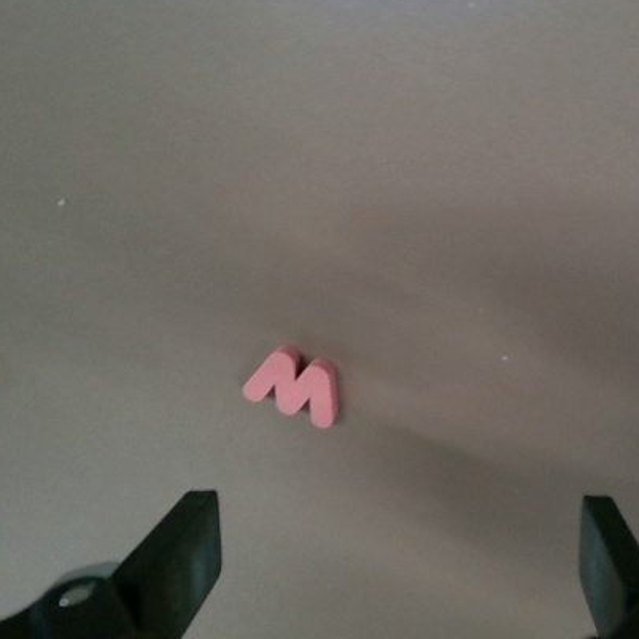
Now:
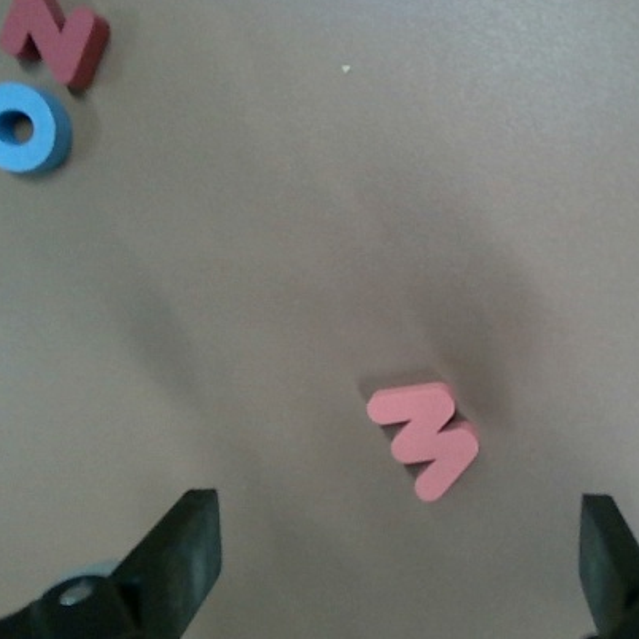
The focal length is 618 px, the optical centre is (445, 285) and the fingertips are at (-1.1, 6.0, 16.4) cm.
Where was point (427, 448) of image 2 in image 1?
[300, 393]
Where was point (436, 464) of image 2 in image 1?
[312, 400]
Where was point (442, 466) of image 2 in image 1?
[317, 398]
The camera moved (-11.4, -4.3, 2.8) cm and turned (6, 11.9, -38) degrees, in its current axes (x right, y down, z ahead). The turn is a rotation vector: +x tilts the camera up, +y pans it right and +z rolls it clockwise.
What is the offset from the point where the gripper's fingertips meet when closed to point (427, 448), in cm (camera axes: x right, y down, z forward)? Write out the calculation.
Match in image 1: (300, 393)
Lens distortion: small
Without the rotation = (300, 393) rotated by (-6, -11.9, 38) degrees = (99, 300)
Disparity in x = 99 - 427 = -328 px
Pixels from centre = 99 - 445 = -346 px
Depth = (focal length * move right - pixels from centre * move ahead) / disparity = (618 * (-11.4) - (-346) * 2.8) / (-328) = (-7045.2 - (-968.8)) / (-328) = -6076.4 / (-328) = 18.5 cm
Right of the camera = (x - centre x) * depth / focal length = (427 - 445) * 18.5 / 618 = -0.5 cm
Down from the camera = (y - centre y) * depth / focal length = (448 - 285) * 18.5 / 618 = 4.9 cm
Offset = (right, down, depth) - fingertips = (-0.5, 4.9, 18.5) - (-1.1, 6.0, 16.4) = (0.6, -1.1, 2.1) cm
Between the fingers? no
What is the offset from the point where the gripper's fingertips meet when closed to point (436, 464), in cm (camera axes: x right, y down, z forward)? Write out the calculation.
Match in image 1: (312, 400)
Lens distortion: small
Without the rotation = (312, 400) rotated by (-6, -11.9, 38) degrees = (105, 314)
Disparity in x = 105 - 436 = -331 px
Pixels from centre = 105 - 445 = -340 px
Depth = (focal length * move right - pixels from centre * move ahead) / disparity = (618 * (-11.4) - (-340) * 2.8) / (-331) = (-7045.2 - (-952)) / (-331) = -6093.2 / (-331) = 18.4 cm
Right of the camera = (x - centre x) * depth / focal length = (436 - 445) * 18.4 / 618 = -0.3 cm
Down from the camera = (y - centre y) * depth / focal length = (464 - 285) * 18.4 / 618 = 5.3 cm
Offset = (right, down, depth) - fingertips = (-0.3, 5.3, 18.4) - (-1.1, 6.0, 16.4) = (0.8, -0.7, 2.0) cm
Between the fingers? no
